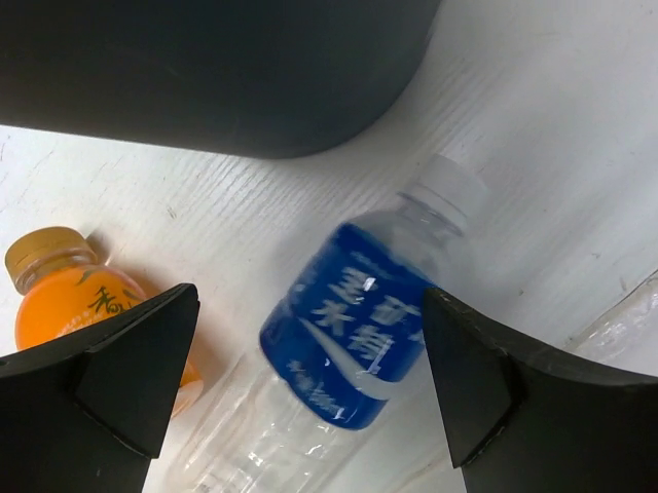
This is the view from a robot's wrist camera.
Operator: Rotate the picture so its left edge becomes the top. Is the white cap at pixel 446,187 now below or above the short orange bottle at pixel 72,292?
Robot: Below.
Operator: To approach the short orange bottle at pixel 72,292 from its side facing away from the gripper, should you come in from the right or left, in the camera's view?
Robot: Left.
